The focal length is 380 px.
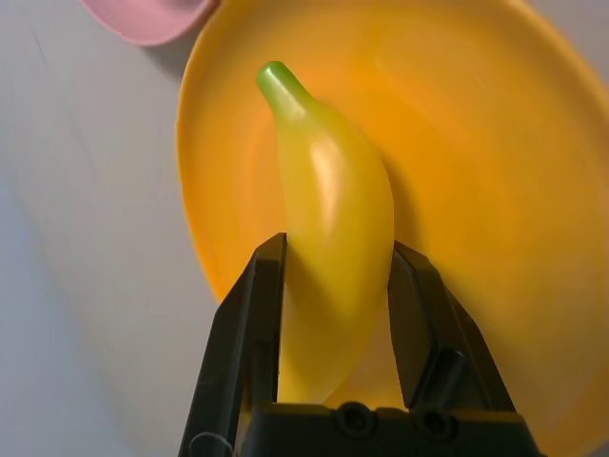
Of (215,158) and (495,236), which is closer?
(495,236)

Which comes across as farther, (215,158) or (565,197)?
(215,158)

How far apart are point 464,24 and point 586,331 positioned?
0.295 feet

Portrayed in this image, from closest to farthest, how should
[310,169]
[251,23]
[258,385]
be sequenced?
[258,385] < [310,169] < [251,23]

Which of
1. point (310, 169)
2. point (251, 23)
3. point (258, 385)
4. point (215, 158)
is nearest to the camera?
point (258, 385)

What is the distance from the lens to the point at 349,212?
0.101 meters

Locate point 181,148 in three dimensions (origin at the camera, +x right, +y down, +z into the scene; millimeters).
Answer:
(-60, -41, 186)

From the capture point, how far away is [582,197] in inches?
3.71

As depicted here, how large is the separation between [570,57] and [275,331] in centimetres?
9.1

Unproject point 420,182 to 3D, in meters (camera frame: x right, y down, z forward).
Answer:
(0.039, -0.016, 0.126)

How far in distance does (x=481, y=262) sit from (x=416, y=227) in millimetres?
24

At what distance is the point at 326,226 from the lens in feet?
0.338

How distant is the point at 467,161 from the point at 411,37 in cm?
4.0

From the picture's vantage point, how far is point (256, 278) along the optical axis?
3.68 inches

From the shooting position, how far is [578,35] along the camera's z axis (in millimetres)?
87

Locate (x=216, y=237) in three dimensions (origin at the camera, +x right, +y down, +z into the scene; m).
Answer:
(-0.047, 0.004, 0.204)

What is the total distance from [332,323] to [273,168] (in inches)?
3.32

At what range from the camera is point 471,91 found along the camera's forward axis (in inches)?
4.11

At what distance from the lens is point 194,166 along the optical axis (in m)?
0.190

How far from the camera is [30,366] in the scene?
53.0cm

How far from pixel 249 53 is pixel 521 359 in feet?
0.483

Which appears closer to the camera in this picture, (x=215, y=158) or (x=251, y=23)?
(x=251, y=23)

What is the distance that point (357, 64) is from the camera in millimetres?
126
